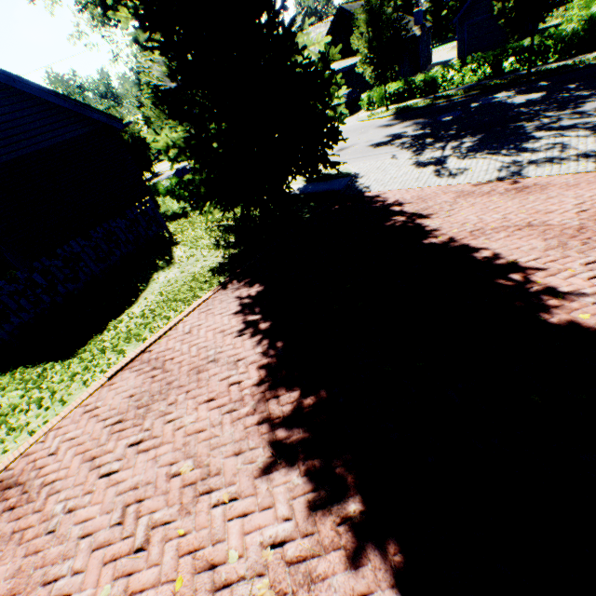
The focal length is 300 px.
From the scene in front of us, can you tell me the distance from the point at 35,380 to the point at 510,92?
2260 cm

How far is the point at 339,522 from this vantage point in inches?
107

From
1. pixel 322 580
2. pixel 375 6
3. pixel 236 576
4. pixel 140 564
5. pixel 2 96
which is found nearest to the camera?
pixel 322 580

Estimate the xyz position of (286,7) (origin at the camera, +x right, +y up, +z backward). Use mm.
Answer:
(-320, 7970, -8188)

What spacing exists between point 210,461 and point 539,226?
23.9ft

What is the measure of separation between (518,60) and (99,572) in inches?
1076

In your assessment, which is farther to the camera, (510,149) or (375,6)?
(375,6)

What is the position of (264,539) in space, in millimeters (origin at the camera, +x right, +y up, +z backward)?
(-315, -2243, -2766)

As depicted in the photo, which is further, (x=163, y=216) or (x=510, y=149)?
(x=163, y=216)

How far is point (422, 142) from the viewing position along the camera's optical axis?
13.8 metres

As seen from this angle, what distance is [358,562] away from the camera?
2.45m

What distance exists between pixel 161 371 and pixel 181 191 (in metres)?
14.2

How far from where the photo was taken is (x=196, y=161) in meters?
9.50

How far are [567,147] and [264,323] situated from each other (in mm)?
10427

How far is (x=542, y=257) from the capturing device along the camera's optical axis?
16.9 ft

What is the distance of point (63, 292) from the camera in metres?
8.37

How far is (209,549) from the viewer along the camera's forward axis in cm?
282

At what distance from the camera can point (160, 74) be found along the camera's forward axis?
8570 millimetres

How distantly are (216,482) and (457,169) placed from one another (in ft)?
37.4

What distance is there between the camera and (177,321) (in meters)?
6.55

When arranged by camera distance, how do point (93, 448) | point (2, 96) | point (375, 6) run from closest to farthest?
point (93, 448)
point (2, 96)
point (375, 6)

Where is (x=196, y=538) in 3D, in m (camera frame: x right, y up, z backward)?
(-1.00, -2.37, -2.93)

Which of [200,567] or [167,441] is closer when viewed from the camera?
[200,567]
